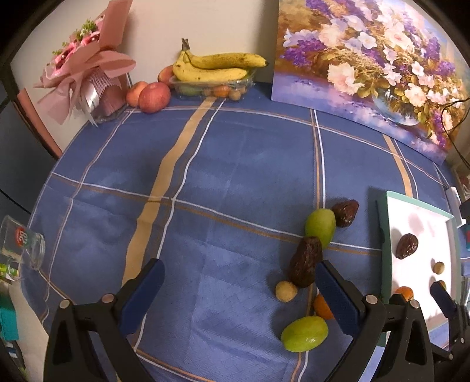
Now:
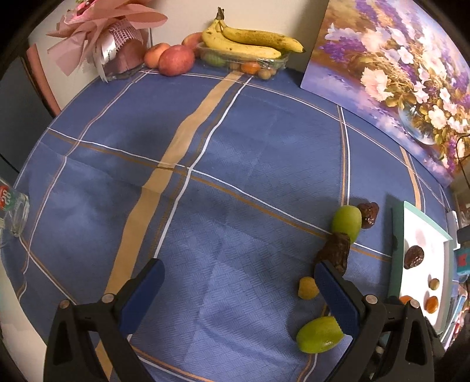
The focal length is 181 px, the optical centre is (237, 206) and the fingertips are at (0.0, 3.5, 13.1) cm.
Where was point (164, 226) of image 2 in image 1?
[157, 250]
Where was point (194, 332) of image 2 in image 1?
[190, 336]
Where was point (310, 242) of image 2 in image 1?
[285, 249]
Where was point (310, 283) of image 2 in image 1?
[285, 287]
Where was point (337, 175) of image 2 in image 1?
[310, 180]
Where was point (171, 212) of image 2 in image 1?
[162, 238]
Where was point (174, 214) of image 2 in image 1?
[164, 239]
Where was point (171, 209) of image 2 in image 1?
[162, 236]
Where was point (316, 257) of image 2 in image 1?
[290, 263]
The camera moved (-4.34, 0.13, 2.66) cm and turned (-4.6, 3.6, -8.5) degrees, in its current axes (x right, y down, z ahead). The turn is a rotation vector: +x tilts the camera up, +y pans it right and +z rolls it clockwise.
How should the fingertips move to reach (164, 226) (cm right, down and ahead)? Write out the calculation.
Match in image 1: (157, 250)
Lens distortion: too large to triangulate
Depth ≈ 17.6 cm
Right of the camera ≈ -7.6 cm
Down from the camera ≈ 2.1 cm
Offset = (right, down, depth) - fingertips = (-7.6, 2.1, 17.6) - (0.0, 3.5, 13.1) = (-7.6, -1.4, 4.5) cm
Between the fingers? no
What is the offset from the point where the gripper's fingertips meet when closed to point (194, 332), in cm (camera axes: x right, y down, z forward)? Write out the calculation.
Match in image 1: (190, 336)
Lens distortion: too large to triangulate
Depth ≈ 14.1 cm
Right of the camera ≈ -4.2 cm
Down from the camera ≈ 12.3 cm
Offset = (right, down, depth) - fingertips = (-4.2, 12.3, 14.1) - (0.0, 3.5, 13.1) = (-4.2, 8.8, 1.0) cm
Between the fingers? no
